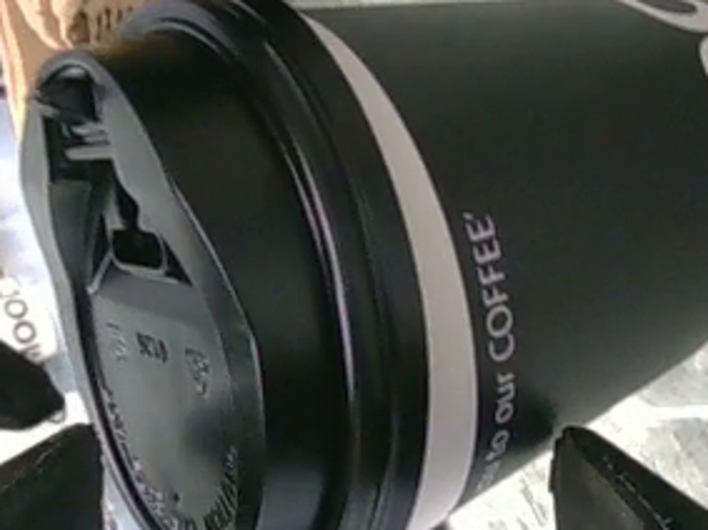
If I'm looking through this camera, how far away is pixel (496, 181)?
I'd estimate 0.123 m.

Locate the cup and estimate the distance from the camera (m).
(546, 206), 0.126 m

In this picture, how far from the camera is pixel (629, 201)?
That's 0.135 m.

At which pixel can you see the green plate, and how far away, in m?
I don't see any green plate in this image.

